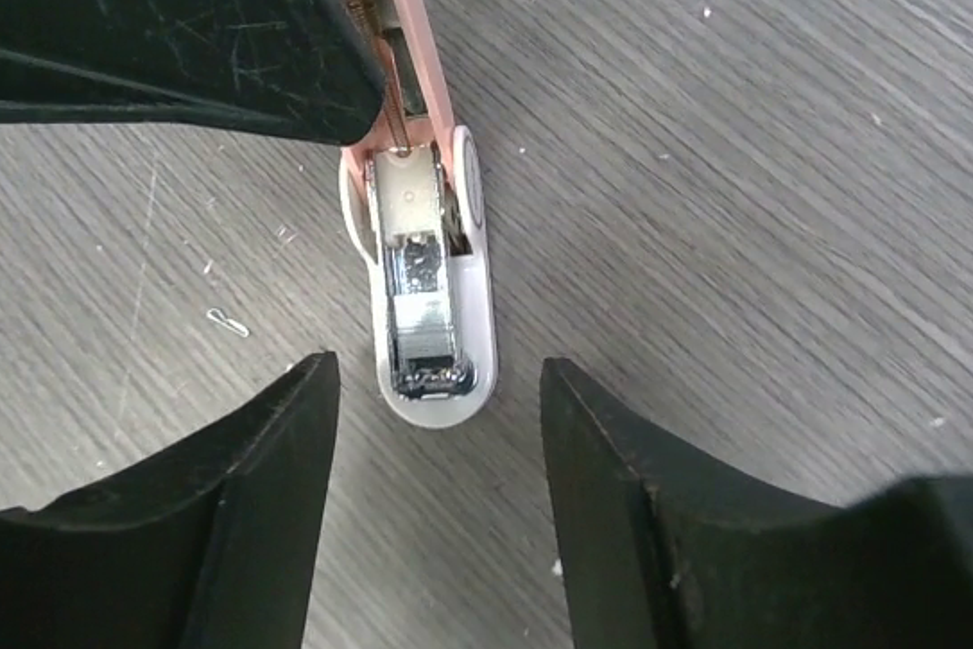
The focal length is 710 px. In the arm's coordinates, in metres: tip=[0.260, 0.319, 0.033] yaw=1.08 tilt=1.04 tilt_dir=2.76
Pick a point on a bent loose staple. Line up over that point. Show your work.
Bent loose staple: at (224, 320)
Spot straight below the gripper: (438, 372)
Gap right in the image ~ -0.059 m
Gap up in the image ~ 0.014 m
Image right, in the arm's axes = (cos(yaw), sin(yaw)) = (cos(1.08), sin(1.08)) = (0.471, 0.882)
Image up, in the arm's axes = (-sin(yaw), cos(yaw)) = (-0.882, 0.471)
Move = gap right * image right + gap up * image up = -0.059 * (0.471, 0.882) + 0.014 * (-0.882, 0.471) = (-0.040, -0.045) m
Target = tip + move = (0.260, 0.319) + (-0.040, -0.045) = (0.220, 0.274) m
Distance to move = sqrt((-0.040)**2 + (-0.045)**2) = 0.060 m
Already lined up (within 0.02 m)? 0.060 >= 0.02, so no
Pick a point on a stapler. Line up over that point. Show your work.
Stapler: at (427, 280)
Spot straight below the gripper: (438, 372)
Gap right in the image ~ -0.003 m
Gap up in the image ~ 0.020 m
Image right, in the arm's axes = (cos(yaw), sin(yaw)) = (cos(1.08), sin(1.08)) = (0.471, 0.882)
Image up, in the arm's axes = (-sin(yaw), cos(yaw)) = (-0.882, 0.471)
Move = gap right * image right + gap up * image up = -0.003 * (0.471, 0.882) + 0.020 * (-0.882, 0.471) = (-0.019, 0.007) m
Target = tip + move = (0.260, 0.319) + (-0.019, 0.007) = (0.241, 0.326) m
Distance to move = sqrt((-0.019)**2 + 0.007**2) = 0.02025 m
Already lined up (within 0.02 m)? 0.02025 >= 0.02, so no
